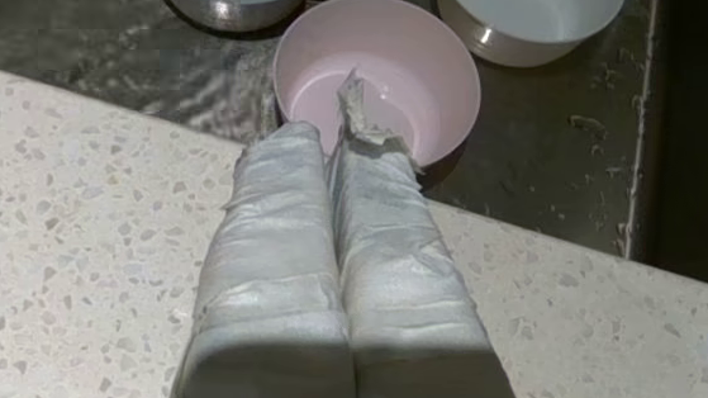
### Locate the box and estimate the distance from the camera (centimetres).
not in the image

### Depth reading at the spot at (28, 18)?
around 52.0 centimetres

### please estimate depth for the pink bowl
around 53.3 centimetres

### depth from camera for the spot at (372, 53)
around 53.4 centimetres

